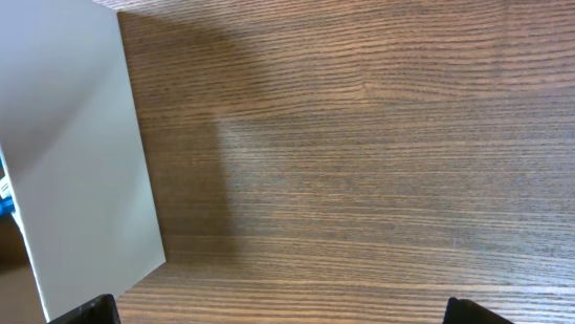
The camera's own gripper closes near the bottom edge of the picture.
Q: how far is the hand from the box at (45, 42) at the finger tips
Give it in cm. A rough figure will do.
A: 19 cm
